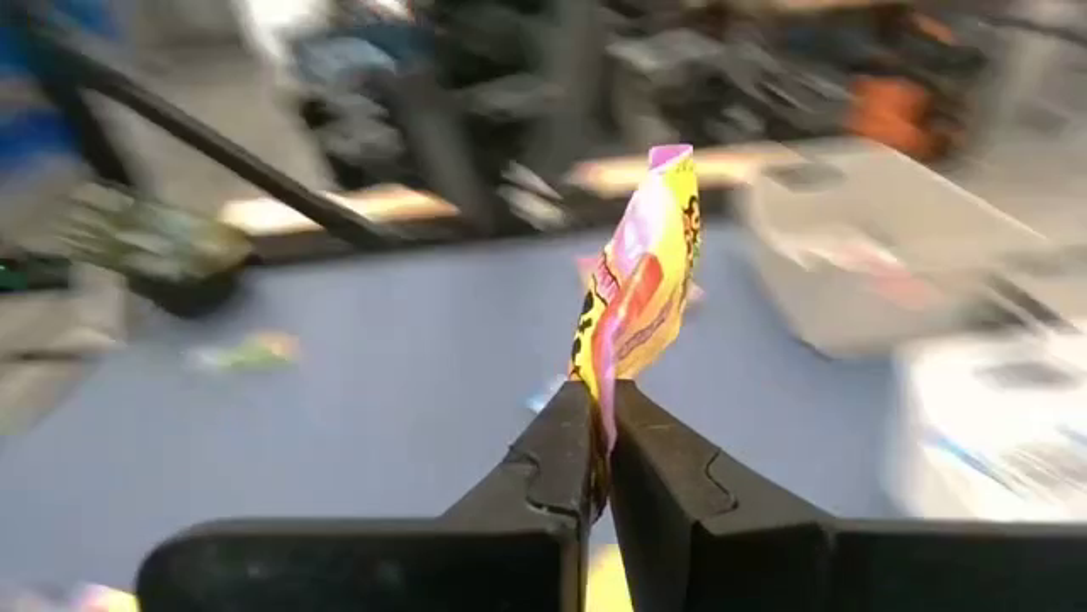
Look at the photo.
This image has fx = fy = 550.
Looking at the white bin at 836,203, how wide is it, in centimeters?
Approximately 20.0 cm
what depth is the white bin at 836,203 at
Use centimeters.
Approximately 50.9 cm
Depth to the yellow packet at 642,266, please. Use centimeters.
Approximately 9.6 cm
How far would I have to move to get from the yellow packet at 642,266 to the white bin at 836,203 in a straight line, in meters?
Approximately 0.491 m
